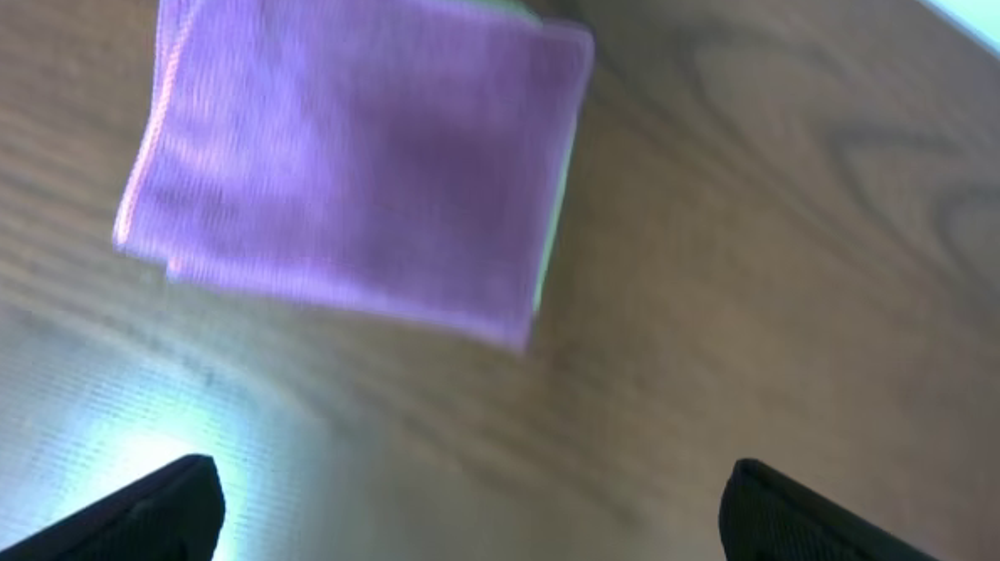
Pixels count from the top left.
### If the end effector wanted to touch the purple cloth at (348, 167), how should it shift along each of its own axes?
[A] right by 4.3 centimeters; down by 2.4 centimeters; forward by 13.3 centimeters
[B] left by 4.3 centimeters; down by 2.4 centimeters; forward by 13.3 centimeters
[C] left by 4.3 centimeters; up by 2.4 centimeters; forward by 13.3 centimeters
[D] right by 4.3 centimeters; up by 2.4 centimeters; forward by 13.3 centimeters
C

